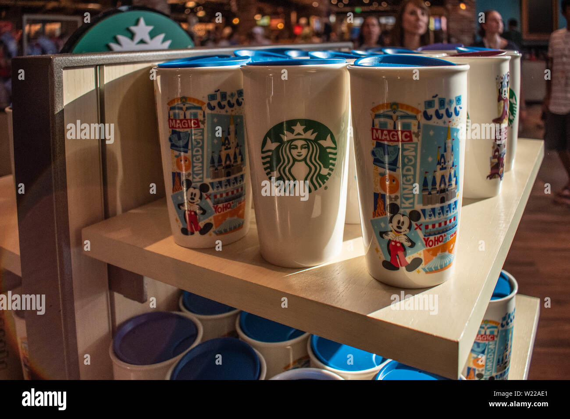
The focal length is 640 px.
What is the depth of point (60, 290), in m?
0.614
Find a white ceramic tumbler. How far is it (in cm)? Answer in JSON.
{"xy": [410, 165], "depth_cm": 45.1}
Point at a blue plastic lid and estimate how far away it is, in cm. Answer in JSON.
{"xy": [400, 61], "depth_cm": 47.6}
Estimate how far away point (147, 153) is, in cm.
68.5
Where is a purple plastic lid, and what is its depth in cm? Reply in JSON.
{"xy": [154, 337], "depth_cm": 67.9}
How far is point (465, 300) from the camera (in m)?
0.467
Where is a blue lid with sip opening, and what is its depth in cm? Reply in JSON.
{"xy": [297, 62], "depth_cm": 47.7}
